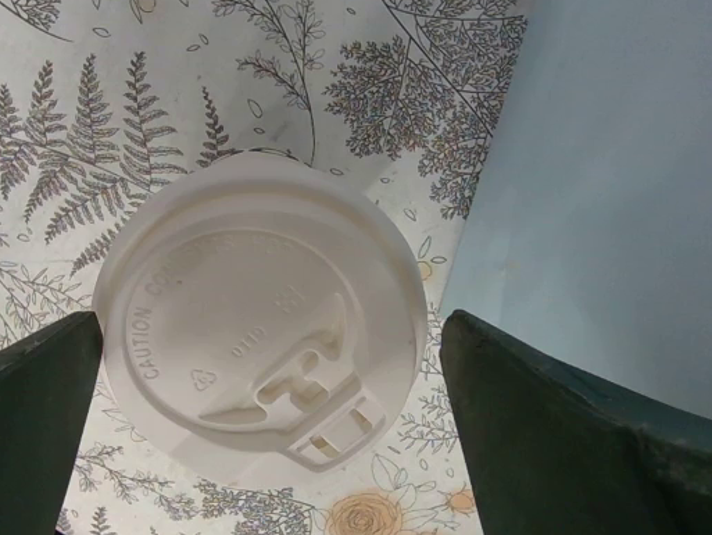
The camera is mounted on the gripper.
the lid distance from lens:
6 in
